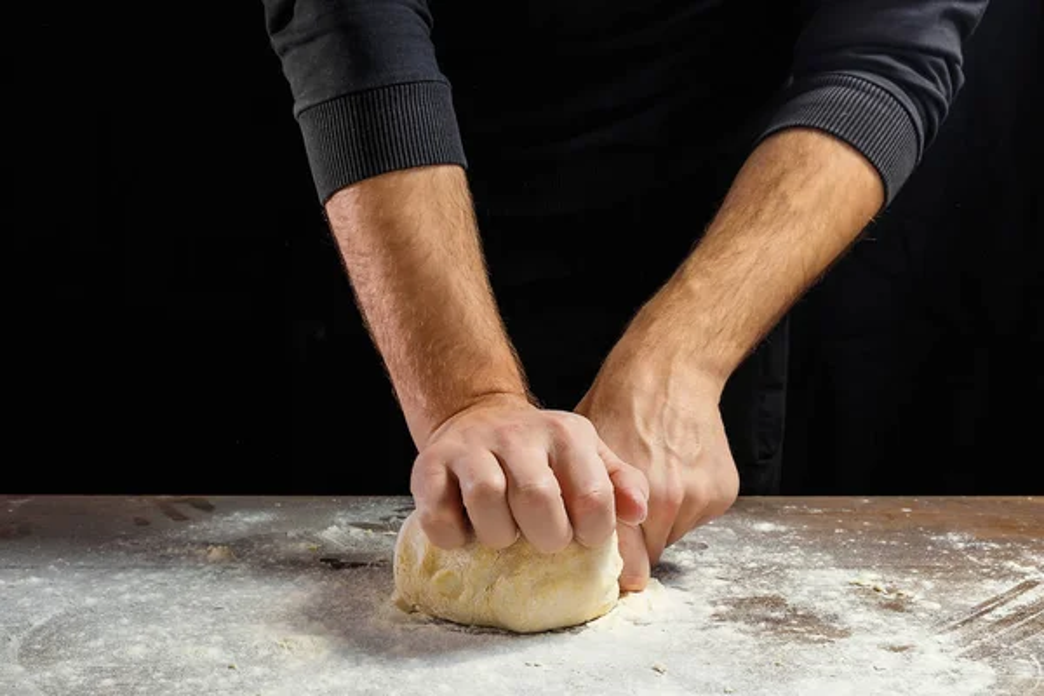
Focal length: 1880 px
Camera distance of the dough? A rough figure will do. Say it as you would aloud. Ninety centimetres
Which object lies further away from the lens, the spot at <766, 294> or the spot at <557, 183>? The spot at <557, 183>
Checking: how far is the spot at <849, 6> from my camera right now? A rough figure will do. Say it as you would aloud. One hundred fifteen centimetres
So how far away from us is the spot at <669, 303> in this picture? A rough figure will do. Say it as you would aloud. One hundred four centimetres
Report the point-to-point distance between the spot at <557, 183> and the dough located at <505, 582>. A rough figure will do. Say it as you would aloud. Forty centimetres
